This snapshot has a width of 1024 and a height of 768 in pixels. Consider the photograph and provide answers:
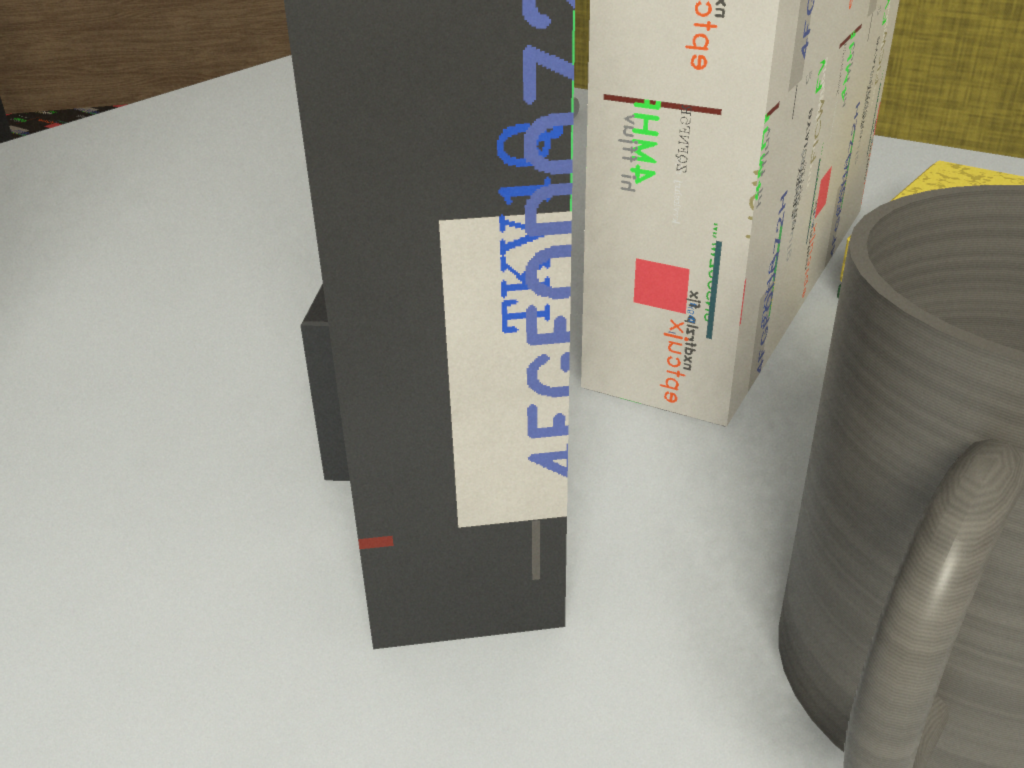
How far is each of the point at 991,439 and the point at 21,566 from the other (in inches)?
8.97

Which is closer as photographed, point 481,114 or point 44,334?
point 481,114

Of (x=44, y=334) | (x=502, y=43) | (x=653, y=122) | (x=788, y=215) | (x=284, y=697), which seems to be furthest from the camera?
(x=44, y=334)

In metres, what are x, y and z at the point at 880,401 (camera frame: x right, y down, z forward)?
(0.062, 0.003, 0.161)

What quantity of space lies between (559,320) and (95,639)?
13.7 cm

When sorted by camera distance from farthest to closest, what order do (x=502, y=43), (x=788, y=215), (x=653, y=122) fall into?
(x=788, y=215) > (x=653, y=122) > (x=502, y=43)

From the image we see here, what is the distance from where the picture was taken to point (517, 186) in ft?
0.547

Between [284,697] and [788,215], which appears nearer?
[284,697]

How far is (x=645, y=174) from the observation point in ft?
0.875

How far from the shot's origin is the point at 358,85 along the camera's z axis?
154 millimetres

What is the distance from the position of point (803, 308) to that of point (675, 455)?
10.9cm

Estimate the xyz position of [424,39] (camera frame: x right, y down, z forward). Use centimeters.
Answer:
(-1.4, -5.4, 15.2)

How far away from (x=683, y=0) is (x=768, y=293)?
98 mm

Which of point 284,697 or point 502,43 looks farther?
point 284,697

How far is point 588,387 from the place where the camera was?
0.313 m

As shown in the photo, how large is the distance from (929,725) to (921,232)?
0.311 feet

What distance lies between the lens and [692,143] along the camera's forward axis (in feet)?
0.839

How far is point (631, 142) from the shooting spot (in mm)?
264

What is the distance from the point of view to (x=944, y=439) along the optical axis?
0.498 feet

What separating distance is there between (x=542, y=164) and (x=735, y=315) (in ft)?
0.410

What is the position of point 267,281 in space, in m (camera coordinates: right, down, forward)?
(-0.098, -0.041, 0.387)

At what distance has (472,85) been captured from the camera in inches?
6.16

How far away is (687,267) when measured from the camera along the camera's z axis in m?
0.274
